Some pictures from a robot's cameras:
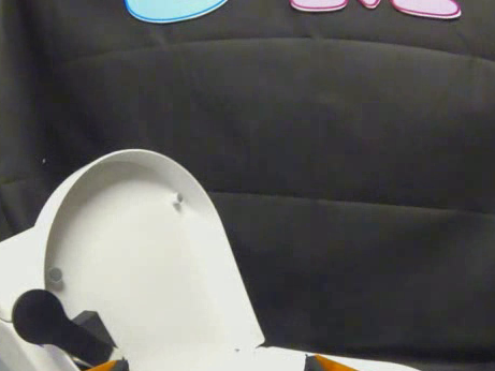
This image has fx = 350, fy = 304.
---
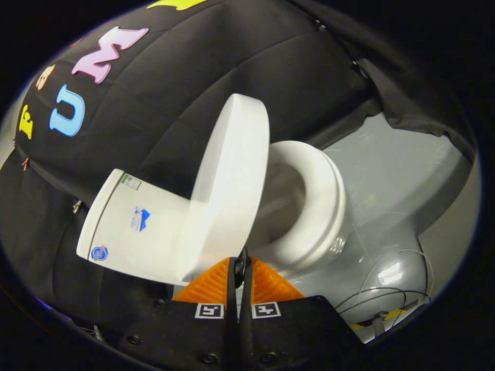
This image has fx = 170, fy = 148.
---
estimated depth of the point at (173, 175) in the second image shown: 897 mm
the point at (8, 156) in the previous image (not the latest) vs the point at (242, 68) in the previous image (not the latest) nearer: the point at (242, 68) in the previous image (not the latest)
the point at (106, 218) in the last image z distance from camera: 335 mm
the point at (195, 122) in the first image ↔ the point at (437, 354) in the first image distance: 1011 mm
